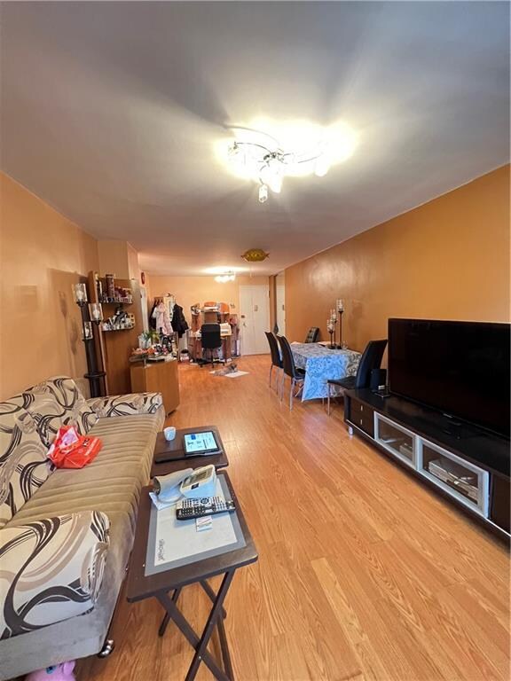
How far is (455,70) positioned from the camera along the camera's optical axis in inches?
45.0

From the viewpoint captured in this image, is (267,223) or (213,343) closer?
(267,223)

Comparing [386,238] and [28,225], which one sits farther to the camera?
[386,238]

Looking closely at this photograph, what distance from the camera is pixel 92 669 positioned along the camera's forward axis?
107 centimetres

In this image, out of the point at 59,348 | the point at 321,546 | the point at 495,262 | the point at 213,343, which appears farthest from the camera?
the point at 213,343

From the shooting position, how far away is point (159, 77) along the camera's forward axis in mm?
1131

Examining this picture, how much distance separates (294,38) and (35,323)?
93.3 inches

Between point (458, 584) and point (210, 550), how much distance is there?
1.27m

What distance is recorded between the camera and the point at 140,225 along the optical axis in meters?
3.10

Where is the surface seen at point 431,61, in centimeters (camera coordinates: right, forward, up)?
(69, 109, 110)

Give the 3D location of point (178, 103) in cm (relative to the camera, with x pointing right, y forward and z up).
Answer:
(-35, 128, 109)

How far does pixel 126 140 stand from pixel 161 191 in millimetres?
696

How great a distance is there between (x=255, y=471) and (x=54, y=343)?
2077mm

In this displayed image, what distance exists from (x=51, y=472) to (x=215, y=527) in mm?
1203

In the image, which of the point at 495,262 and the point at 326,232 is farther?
the point at 326,232

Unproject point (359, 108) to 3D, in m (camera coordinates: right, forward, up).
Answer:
(0.50, 1.34, 1.12)

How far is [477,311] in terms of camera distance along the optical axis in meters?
2.21

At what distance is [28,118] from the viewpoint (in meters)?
1.34

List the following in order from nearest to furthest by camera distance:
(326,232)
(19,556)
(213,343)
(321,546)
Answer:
(19,556) → (321,546) → (326,232) → (213,343)

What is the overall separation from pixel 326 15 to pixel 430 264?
224cm

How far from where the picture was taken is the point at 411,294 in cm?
287

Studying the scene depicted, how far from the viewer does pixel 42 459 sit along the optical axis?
5.23 feet

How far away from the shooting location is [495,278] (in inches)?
80.7
